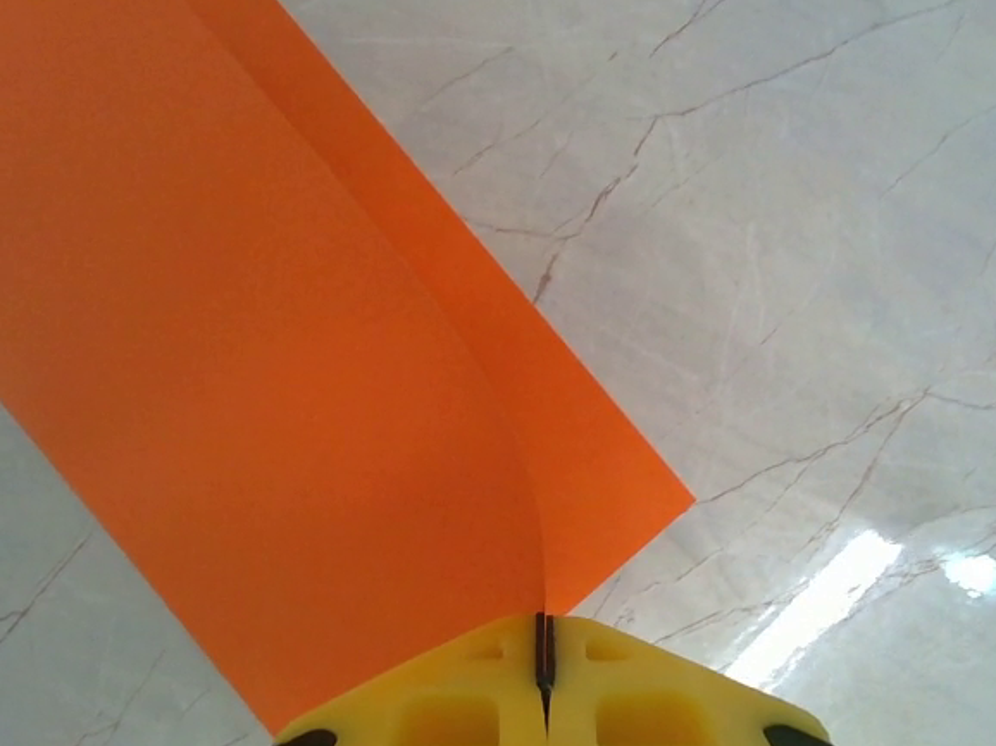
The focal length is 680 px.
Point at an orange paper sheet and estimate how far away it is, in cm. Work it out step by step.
Position in the image: (347, 450)
Edges: (68, 479), (425, 181)
Apparent size = √((425 − 68)² + (479 − 181)²) = 465 px
Physical size ≈ 9.6 cm
Depth = focal length × physical size ÷ apparent size = 680 × 9.6 ÷ 465 = 14.0 cm
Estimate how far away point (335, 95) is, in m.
0.147
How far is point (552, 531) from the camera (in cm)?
14.2
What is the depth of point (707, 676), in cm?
7.2
